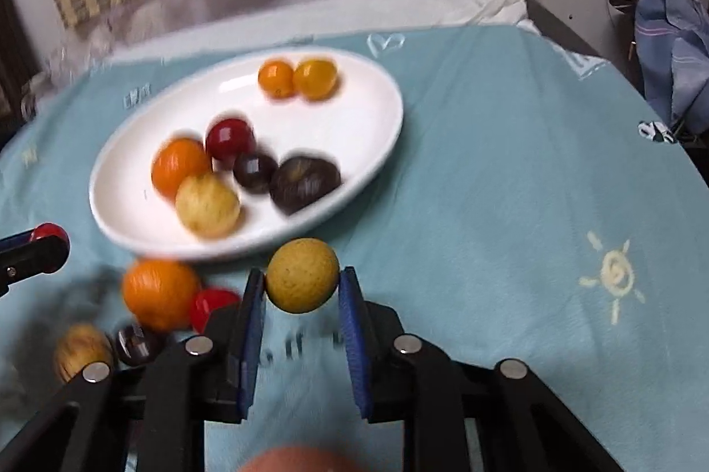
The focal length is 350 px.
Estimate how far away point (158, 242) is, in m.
0.219
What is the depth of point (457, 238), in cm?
17.4
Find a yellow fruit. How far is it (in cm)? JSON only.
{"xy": [303, 275], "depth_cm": 11.2}
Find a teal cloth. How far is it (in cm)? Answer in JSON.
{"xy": [510, 170], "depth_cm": 18.7}
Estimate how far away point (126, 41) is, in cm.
117.6
